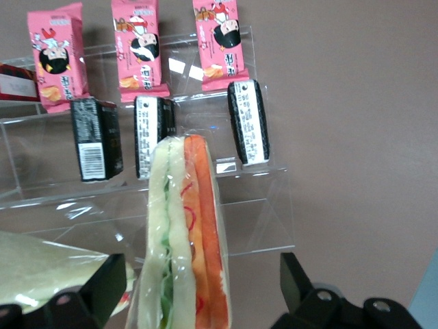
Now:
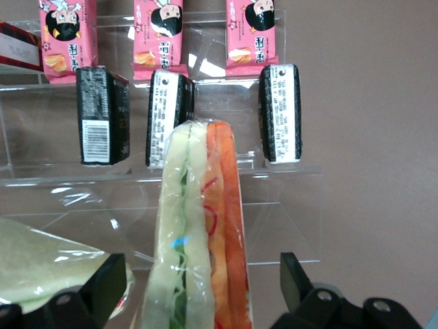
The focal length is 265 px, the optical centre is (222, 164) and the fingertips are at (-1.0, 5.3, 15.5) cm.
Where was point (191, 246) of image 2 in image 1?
[174, 240]
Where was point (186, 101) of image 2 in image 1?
[166, 119]
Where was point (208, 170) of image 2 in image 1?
[185, 177]
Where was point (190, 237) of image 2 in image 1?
[173, 233]
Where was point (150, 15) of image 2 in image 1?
[130, 44]
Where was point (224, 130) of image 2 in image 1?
[198, 142]
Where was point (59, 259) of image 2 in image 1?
[70, 263]
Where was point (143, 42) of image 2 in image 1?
[126, 68]
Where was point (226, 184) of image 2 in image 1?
[201, 187]
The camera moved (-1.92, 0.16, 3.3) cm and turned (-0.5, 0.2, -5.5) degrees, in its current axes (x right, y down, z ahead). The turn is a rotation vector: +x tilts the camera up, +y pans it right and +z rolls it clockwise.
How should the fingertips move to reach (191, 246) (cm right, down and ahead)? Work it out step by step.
Same point in image 1: (174, 240)
Lens distortion: small
Corrected for the turn = (174, 240) rotated by (0.5, -0.2, 5.5) degrees = (166, 233)
Disparity in x = 166 - 191 = -25 px
Pixels from centre = 166 - 222 = -56 px
Depth = (focal length × move right - pixels from centre × move ahead) / disparity = (265 × (-1.92) - (-56) × 3.3) / (-25) = (-508.8 - (-184.8)) / (-25) = -324 / (-25) = 13.0 cm
Right of the camera = (x - centre x) × depth / focal length = (191 - 222) × 13.0 / 265 = -1.5 cm
Down from the camera = (y - centre y) × depth / focal length = (246 - 164) × 13.0 / 265 = 4.0 cm
From the fingertips = (right, down, depth) - fingertips = (-1.5, 4.0, 13.0) - (-1.0, 5.3, 15.5) = (-0.5, -1.3, -2.5) cm
Between the fingers? maybe
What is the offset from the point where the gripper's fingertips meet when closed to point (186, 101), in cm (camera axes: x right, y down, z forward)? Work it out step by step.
Same point in image 1: (166, 119)
Lens distortion: small
Corrected for the turn = (166, 119) rotated by (0.5, -0.2, 5.5) degrees = (170, 111)
Disparity in x = 170 - 186 = -16 px
Pixels from centre = 170 - 222 = -52 px
Depth = (focal length × move right - pixels from centre × move ahead) / disparity = (265 × (-1.92) - (-52) × 3.3) / (-16) = (-508.8 - (-171.6)) / (-16) = -337.2 / (-16) = 21.1 cm
Right of the camera = (x - centre x) × depth / focal length = (186 - 222) × 21.1 / 265 = -2.9 cm
Down from the camera = (y - centre y) × depth / focal length = (101 - 164) × 21.1 / 265 = -5.0 cm
From the fingertips = (right, down, depth) - fingertips = (-2.9, -5.0, 21.1) - (-1.0, 5.3, 15.5) = (-1.9, -10.3, 5.6) cm
Between the fingers? no
